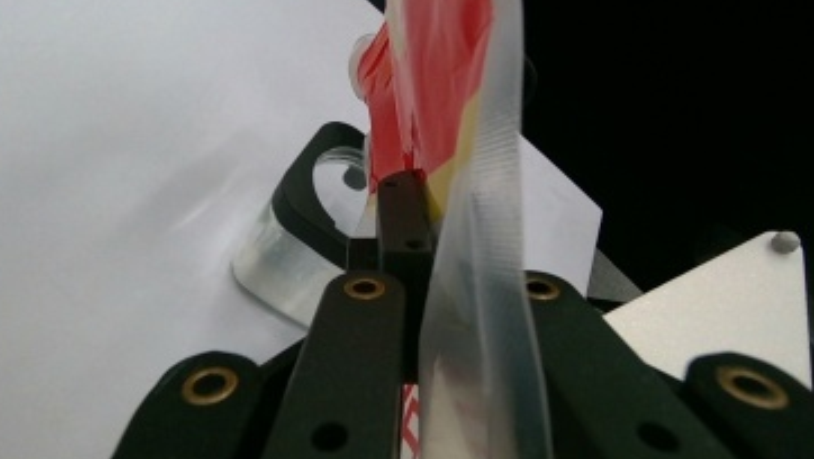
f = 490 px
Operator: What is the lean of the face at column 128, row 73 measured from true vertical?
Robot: ~90 deg
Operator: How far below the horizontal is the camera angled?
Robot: ~43 deg
